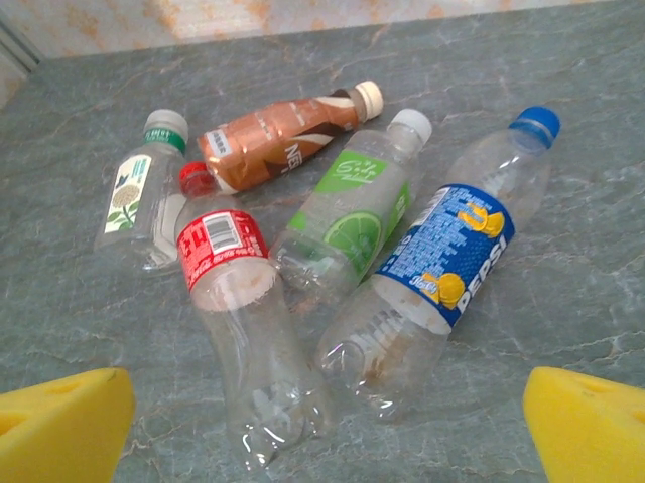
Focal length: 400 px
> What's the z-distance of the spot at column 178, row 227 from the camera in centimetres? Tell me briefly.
The camera sees the spot at column 178, row 227 at a depth of 28.4 cm.
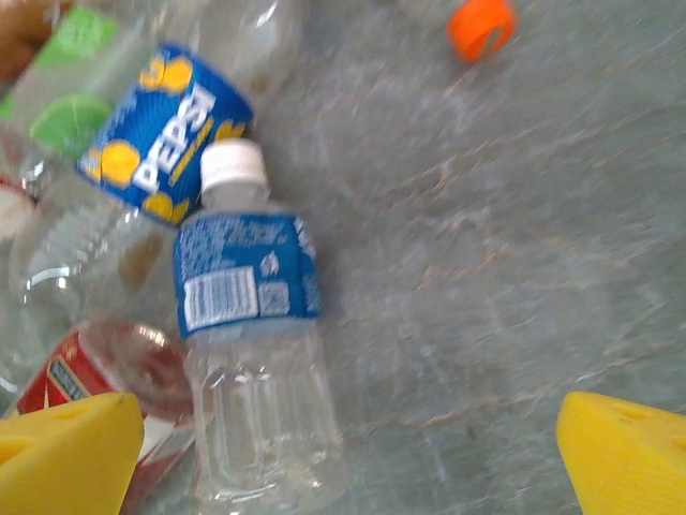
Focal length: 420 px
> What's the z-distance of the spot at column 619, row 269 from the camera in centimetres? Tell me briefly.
The camera sees the spot at column 619, row 269 at a depth of 19.6 cm.
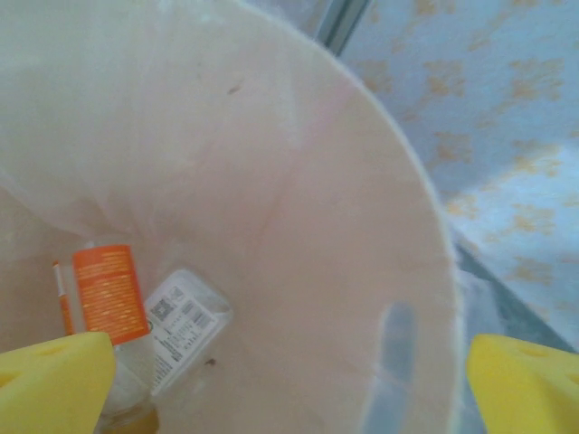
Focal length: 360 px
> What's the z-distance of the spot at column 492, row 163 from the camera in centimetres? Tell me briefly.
The camera sees the spot at column 492, row 163 at a depth of 45.5 cm.
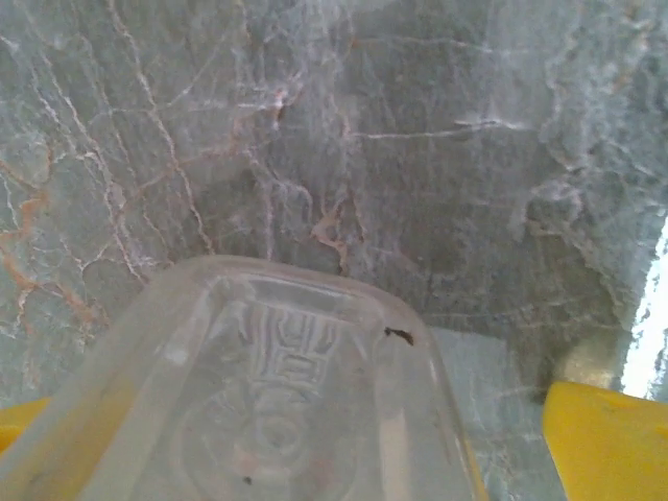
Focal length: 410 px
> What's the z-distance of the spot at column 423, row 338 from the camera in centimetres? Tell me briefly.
The camera sees the spot at column 423, row 338 at a depth of 9.3 cm.
